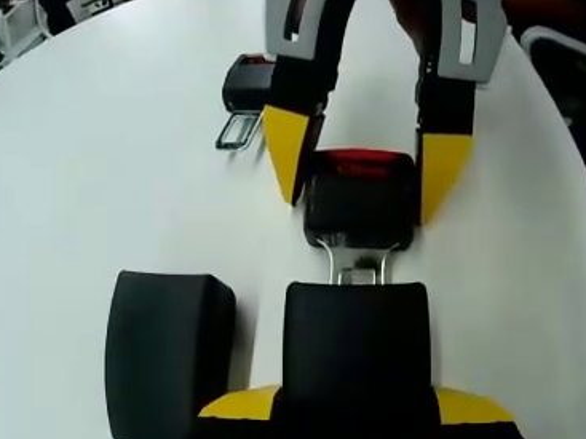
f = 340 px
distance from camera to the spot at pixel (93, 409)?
~0.126m.
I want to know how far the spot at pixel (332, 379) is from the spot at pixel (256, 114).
~0.164m.
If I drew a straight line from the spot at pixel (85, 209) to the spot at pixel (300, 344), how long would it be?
~0.172m.
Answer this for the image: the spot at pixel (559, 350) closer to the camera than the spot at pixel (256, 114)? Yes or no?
Yes.
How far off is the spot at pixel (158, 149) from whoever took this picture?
~0.209m.
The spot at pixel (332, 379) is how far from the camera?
~0.094m.
